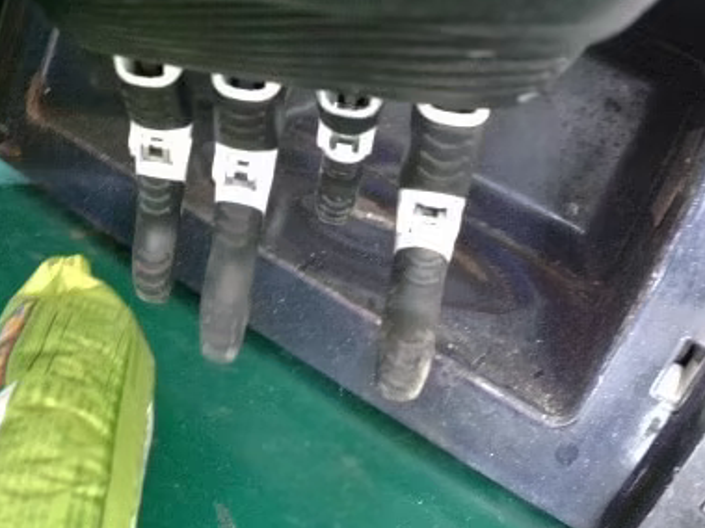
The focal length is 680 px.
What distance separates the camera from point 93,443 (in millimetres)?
137

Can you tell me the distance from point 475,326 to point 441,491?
8.2 cm

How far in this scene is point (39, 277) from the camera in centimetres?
20.3

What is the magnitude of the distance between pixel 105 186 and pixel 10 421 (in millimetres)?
204

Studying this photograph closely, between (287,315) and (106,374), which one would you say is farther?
(287,315)

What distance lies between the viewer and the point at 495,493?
270 mm

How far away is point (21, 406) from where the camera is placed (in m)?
0.137

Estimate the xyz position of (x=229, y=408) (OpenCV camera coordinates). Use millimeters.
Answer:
(-47, 56, 259)

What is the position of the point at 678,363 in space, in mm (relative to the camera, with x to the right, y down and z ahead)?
(116, 36, 226)

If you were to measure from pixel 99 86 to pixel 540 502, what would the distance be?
29.8 cm

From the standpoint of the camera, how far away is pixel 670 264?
0.733 ft

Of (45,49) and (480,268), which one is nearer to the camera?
(45,49)

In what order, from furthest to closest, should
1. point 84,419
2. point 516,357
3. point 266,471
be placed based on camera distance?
point 516,357 → point 266,471 → point 84,419

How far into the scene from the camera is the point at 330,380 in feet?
0.974

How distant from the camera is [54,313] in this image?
0.587 feet

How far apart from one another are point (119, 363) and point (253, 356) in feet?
0.410

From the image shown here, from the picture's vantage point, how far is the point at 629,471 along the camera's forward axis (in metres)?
0.238

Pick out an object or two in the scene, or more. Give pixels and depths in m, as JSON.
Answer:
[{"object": "packet", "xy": [30, 508], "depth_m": 0.114}]
